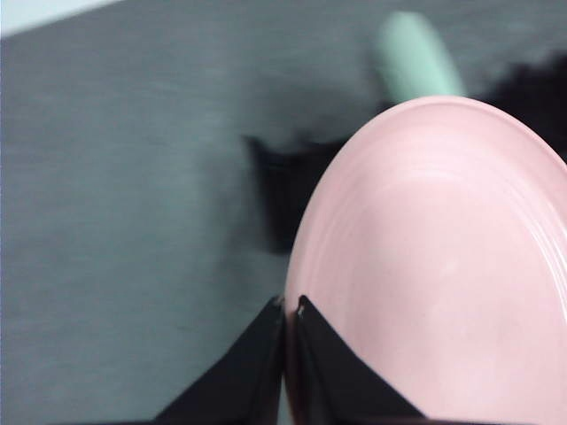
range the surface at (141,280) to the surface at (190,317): 76 millimeters.
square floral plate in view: False.
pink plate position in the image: (434,266)
